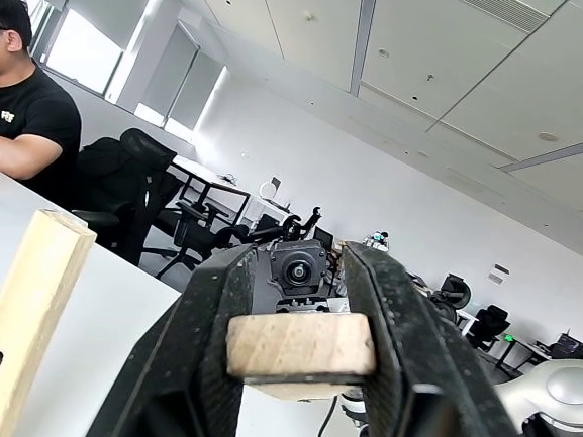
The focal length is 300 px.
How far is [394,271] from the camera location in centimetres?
6.9

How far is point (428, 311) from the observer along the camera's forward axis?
0.195 ft

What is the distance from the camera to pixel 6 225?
59.3cm

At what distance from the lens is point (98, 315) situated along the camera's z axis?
0.486 metres

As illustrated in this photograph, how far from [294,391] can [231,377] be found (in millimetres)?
17

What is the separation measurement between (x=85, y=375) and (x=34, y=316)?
0.232 m

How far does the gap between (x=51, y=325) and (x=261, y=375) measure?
8.88 inches

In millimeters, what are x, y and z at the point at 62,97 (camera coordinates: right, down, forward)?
(-748, -394, 1020)

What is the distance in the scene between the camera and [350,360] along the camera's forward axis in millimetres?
59

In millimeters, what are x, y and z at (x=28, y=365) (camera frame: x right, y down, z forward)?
(-180, 101, 205)

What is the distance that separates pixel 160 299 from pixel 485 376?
0.663 metres

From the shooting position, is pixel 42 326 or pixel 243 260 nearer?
pixel 243 260

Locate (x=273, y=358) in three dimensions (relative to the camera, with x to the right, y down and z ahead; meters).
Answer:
(-0.004, 0.029, 0.061)

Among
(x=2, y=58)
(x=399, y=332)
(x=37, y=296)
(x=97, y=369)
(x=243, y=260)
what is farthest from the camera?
(x=2, y=58)

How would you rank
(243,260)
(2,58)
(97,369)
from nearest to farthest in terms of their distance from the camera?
1. (243,260)
2. (97,369)
3. (2,58)

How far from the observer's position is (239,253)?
0.278 ft

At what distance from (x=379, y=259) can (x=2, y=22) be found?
4.141 feet

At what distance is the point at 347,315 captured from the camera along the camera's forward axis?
0.212ft

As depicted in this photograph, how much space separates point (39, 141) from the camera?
35.23 inches

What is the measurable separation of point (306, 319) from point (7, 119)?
4.183ft

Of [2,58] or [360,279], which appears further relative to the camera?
[2,58]

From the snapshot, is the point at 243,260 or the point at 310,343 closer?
the point at 310,343

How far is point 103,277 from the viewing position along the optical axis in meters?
0.598
